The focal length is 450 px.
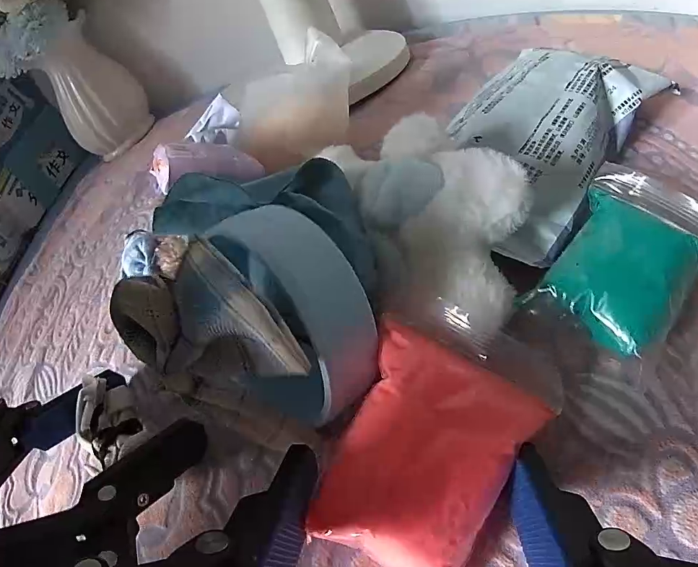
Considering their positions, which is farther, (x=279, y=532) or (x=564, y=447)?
(x=564, y=447)

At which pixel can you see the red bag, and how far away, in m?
(429, 465), 0.095 m

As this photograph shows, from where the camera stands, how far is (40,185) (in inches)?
18.82

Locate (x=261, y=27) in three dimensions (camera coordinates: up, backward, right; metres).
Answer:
(0.249, -0.376, -0.091)

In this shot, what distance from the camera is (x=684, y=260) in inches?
4.07

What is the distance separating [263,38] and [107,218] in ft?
0.736

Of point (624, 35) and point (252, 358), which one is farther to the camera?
point (624, 35)

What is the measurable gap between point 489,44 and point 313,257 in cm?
23.9

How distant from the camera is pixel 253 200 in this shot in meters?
0.134

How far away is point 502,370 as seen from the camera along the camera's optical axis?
0.116m

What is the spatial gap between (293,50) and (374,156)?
6.33 inches

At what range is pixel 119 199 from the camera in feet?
1.048

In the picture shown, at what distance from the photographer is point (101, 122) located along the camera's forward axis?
0.398 meters

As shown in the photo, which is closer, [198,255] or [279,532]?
[279,532]

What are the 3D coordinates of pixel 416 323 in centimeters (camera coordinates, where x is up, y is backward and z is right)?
(-1.1, -12.2, 1.9)

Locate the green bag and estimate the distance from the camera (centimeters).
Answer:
(624, 270), 10.6 centimeters

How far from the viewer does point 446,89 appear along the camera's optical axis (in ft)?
0.779

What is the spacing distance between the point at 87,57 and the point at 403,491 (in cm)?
49.9

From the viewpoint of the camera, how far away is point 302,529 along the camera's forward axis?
0.308ft

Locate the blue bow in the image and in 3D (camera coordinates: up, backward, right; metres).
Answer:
[272, 306], at (-0.005, -0.107, -0.019)
